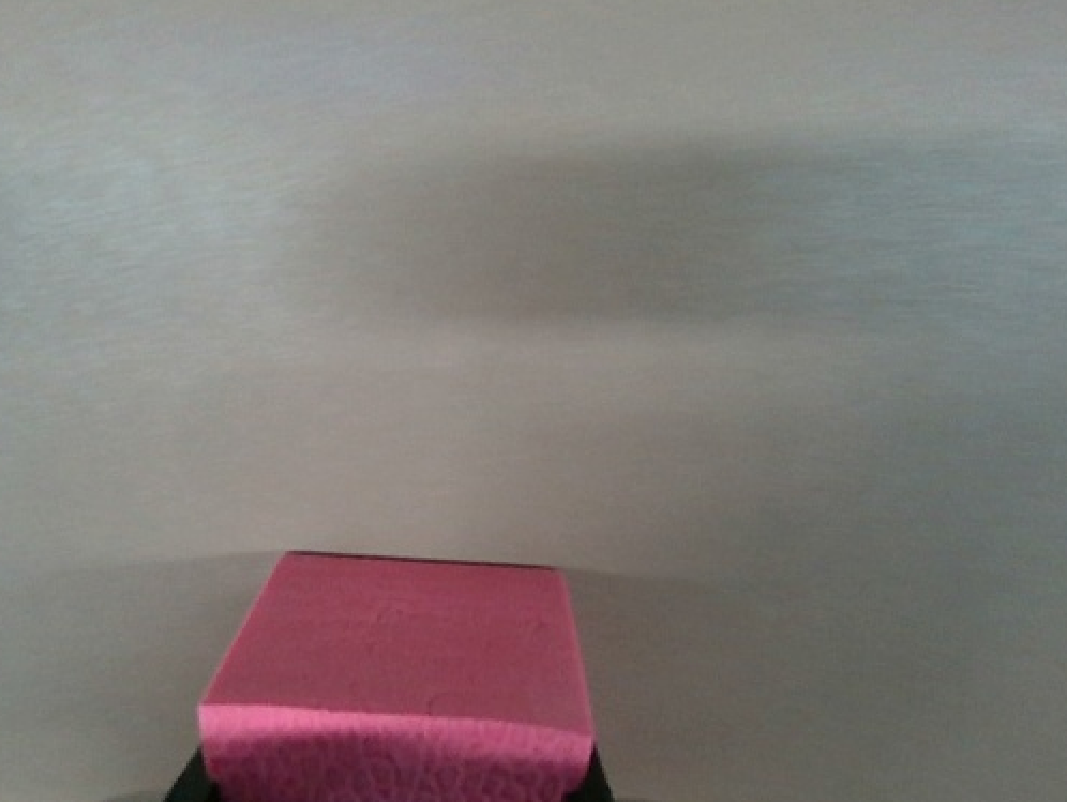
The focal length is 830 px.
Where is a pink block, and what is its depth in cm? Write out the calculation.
Location: (397, 736)
Edge pixels: (206, 762), (585, 762)
Apparent size = 585 - 206 = 379 px
True size ~ 6.0 cm
Distance = focal length * true size / apparent size = 830 * 6.0 / 379 = 13.1 cm
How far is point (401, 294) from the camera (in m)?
0.17
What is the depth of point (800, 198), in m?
0.16
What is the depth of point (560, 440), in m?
0.17
